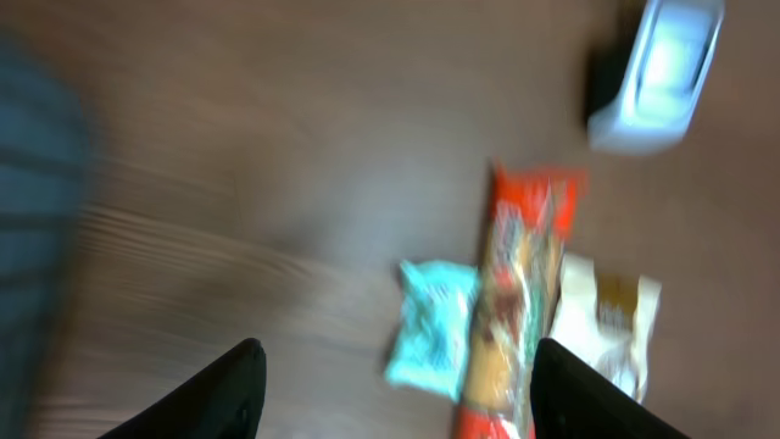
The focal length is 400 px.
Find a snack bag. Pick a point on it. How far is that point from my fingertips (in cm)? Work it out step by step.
Where the fingertips would meet: at (387, 360), depth ≈ 9.5 cm
Snack bag: at (427, 366), depth ≈ 37.7 cm
Ahead = object depth - fingertip depth = 37.7 - 9.5 = 28.2 cm
Right of the fingertips ≈ 3.5 cm
Down from the fingertips ≈ 10.5 cm
Straight-line distance = √(ahead² + right² + down²) = √(28.2² + 3.5² + 10.5²) = 30.3 cm
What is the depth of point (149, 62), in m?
0.352
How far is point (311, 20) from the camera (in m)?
0.386
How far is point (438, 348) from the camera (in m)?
0.376
